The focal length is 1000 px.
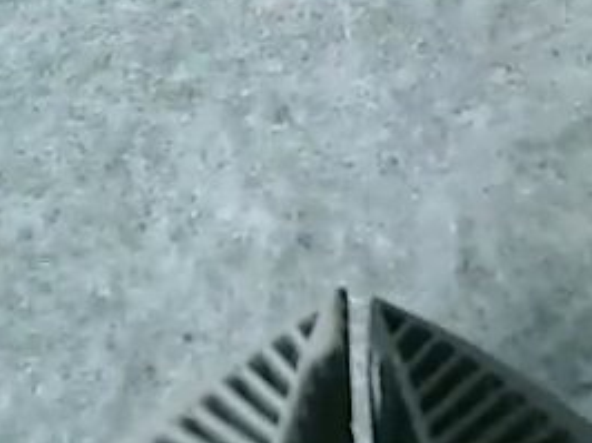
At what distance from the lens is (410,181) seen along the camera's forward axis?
186mm

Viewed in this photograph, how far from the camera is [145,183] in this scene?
20.0 cm

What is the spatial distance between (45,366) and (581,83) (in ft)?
0.363

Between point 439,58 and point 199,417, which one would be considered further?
point 439,58

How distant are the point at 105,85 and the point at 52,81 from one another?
0.039 feet

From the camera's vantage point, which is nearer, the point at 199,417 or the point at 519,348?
the point at 199,417

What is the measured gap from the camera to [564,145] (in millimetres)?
180

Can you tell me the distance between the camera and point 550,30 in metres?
0.189

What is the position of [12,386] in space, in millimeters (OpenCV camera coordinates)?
(-50, 29, 192)

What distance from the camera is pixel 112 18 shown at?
219 mm

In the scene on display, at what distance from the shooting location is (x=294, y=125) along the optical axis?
0.197 metres

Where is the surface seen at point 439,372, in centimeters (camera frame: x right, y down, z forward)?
(1.7, 1.8, 11.7)

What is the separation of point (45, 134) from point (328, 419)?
0.114 m

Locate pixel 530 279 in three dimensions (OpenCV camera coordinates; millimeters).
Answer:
(40, 10, 171)

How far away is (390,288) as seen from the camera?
7.00 inches

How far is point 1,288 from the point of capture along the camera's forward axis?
20.1cm

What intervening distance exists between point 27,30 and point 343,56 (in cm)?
7.0

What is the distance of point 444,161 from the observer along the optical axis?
186mm

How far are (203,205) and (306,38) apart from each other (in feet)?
0.132

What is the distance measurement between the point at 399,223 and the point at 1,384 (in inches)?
3.01
